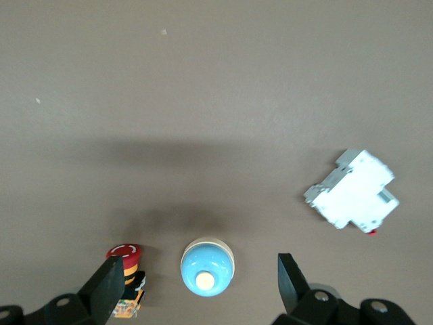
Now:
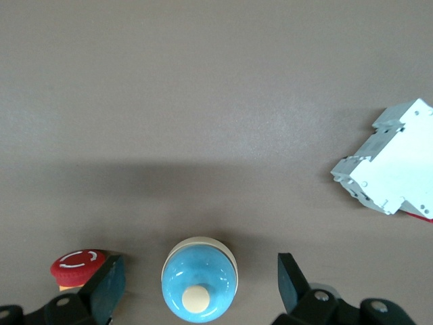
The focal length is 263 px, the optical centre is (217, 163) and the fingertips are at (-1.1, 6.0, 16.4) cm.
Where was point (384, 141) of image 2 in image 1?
[339, 178]
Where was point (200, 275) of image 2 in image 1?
[208, 265]
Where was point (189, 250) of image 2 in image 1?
[200, 247]
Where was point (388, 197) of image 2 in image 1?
[338, 217]
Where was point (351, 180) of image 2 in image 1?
[314, 205]
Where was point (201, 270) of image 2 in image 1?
[209, 262]
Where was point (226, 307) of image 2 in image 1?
[225, 286]
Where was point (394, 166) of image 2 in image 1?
[344, 196]
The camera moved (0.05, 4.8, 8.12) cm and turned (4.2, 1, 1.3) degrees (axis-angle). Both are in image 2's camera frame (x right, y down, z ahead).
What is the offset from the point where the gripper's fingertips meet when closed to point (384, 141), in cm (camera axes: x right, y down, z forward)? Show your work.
Same point in image 1: (339, 178)
Lens distortion: small
Corrected for the turn = (339, 178) rotated by (-4.2, -1, -1.3) degrees = (335, 195)
Parallax in y = 195 - 141 = 54 px
Pixels from centre = 195 - 163 = 32 px
Depth = (focal length * move down - pixels from centre * move ahead) / parallax = (263 * 4.8 - 32 * 8.12) / 54 = (1262.4 - 259.84) / 54 = 1002.56 / 54 = 18.6 cm
Right of the camera: about 12.0 cm
Down from the camera: about -1.5 cm
From the fingertips = (right, down, depth) - fingertips = (12.0, -1.5, 18.6) - (-1.1, 6.0, 16.4) = (13.1, -7.5, 2.2) cm
Between the fingers? no
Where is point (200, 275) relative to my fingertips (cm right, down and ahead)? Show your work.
Same point in image 1: (208, 265)
Lens distortion: small
Corrected for the turn = (208, 265) rotated by (-4.2, -1, -1.3) degrees = (206, 288)
Parallax in y = 288 - 275 = 13 px
Pixels from centre = 288 - 163 = 125 px
Depth = (focal length * move down - pixels from centre * move ahead) / parallax = (263 * 4.8 - 125 * 8.12) / 13 = (1262.4 - 1015) / 13 = 247.4 / 13 = 19.0 cm
Right of the camera = (x - centre x) * depth / focal length = (200 - 217) * 19.0 / 263 = -1.2 cm
Down from the camera = (y - centre y) * depth / focal length = (275 - 163) * 19.0 / 263 = 8.1 cm
From the fingertips = (right, down, depth) - fingertips = (-1.2, 8.1, 19.0) - (-1.1, 6.0, 16.4) = (-0.1, 2.1, 2.6) cm
Between the fingers? no
